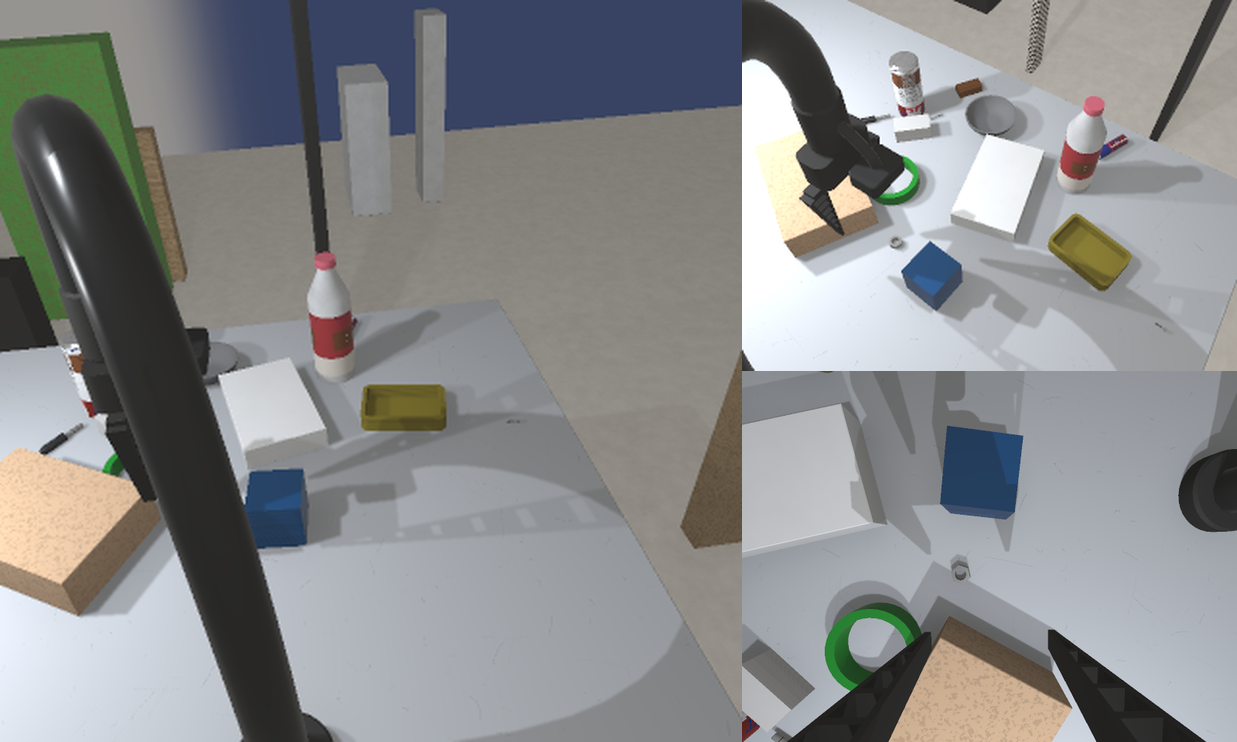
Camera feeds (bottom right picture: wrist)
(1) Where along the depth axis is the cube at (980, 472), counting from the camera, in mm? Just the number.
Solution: 180
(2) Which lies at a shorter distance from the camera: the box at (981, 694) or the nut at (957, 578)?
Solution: box
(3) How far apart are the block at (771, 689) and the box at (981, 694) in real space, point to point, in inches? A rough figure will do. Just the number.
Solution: 9
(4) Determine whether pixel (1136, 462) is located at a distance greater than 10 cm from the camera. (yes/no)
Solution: Yes
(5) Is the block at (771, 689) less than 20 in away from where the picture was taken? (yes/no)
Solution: Yes
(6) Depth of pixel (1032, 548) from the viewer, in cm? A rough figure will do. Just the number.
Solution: 25
